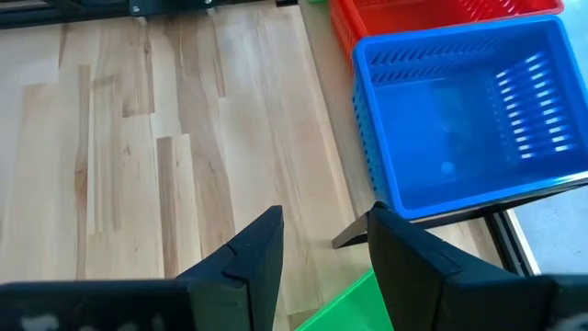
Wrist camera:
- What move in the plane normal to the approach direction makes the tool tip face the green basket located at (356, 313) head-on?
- Just 5.2 cm right and 22.6 cm down.
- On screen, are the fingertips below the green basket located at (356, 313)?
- No.
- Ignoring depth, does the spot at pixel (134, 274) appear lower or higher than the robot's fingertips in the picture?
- The spot at pixel (134, 274) is lower in the picture.
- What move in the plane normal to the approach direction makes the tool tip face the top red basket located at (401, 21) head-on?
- Just 10.1 cm right and 9.1 cm up.
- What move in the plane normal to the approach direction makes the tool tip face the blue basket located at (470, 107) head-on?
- Just 14.0 cm right and 1.2 cm up.
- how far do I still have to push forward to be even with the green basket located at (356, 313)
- Close to 16.8 cm.
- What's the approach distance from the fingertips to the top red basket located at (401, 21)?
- 27.5 cm.
